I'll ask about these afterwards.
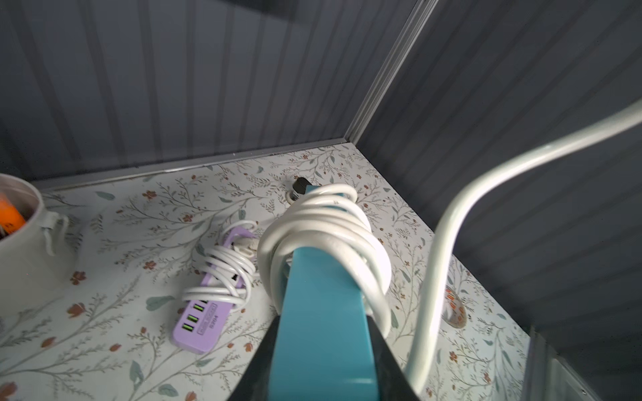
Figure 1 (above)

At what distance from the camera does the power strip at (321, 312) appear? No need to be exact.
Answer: About 8 cm from the camera.
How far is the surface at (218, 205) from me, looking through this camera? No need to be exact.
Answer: That's 43 cm.
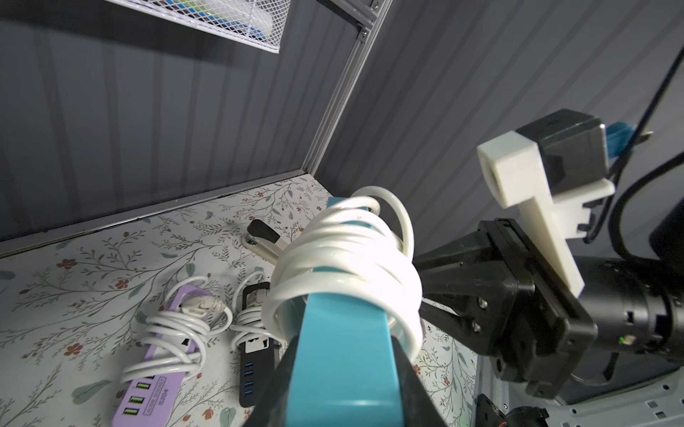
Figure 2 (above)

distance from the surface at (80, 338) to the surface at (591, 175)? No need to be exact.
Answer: approx 51 cm
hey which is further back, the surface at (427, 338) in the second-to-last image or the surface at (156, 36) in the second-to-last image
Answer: The surface at (156, 36) in the second-to-last image is farther.
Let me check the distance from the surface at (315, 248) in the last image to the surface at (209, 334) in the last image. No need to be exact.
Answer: ~38 cm
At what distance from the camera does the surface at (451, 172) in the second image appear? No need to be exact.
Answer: Depth: 63 cm.
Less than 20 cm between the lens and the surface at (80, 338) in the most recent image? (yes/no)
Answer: No.
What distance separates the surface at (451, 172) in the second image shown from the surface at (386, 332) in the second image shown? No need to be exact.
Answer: 63 cm or so.
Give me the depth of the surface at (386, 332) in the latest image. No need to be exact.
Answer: The depth is 8 cm.
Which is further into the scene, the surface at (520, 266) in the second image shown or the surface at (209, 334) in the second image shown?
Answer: The surface at (209, 334) in the second image shown is more distant.
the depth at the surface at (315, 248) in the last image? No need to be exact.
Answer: I'd say 9 cm.
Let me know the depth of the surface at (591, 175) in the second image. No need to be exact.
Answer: It's roughly 11 cm from the lens.
